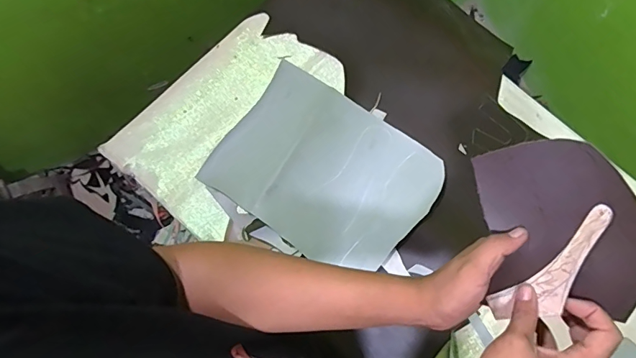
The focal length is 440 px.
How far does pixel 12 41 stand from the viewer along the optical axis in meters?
1.055

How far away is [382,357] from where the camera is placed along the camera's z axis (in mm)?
695

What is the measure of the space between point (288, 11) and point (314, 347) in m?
0.593

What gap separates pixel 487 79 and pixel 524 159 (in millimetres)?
469

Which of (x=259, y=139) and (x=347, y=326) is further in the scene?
(x=259, y=139)

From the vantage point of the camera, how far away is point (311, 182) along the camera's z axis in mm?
758

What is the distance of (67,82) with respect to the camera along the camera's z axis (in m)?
1.211

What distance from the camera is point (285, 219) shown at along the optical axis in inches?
28.77

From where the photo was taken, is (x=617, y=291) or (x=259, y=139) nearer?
(x=617, y=291)

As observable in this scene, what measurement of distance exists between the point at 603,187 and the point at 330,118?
495 millimetres

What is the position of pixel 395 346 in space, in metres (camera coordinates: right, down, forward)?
(0.125, 0.270, 0.697)

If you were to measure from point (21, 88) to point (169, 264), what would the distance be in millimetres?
1036

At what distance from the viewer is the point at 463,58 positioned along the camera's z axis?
79.7 cm

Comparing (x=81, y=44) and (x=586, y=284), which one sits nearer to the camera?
(x=586, y=284)

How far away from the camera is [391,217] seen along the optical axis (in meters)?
0.739

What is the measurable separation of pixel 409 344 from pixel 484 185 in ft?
1.278

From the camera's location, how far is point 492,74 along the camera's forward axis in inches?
31.23

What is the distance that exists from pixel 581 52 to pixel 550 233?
1.082m

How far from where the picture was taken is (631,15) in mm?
1016

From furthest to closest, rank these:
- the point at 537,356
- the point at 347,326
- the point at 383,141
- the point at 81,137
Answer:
the point at 81,137
the point at 383,141
the point at 347,326
the point at 537,356

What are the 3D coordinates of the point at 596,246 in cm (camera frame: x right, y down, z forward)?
(24.2, 5.9, 36.4)

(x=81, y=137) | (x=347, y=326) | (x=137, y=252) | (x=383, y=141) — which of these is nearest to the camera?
(x=137, y=252)

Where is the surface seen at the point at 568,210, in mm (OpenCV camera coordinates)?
(221, 28, 373)
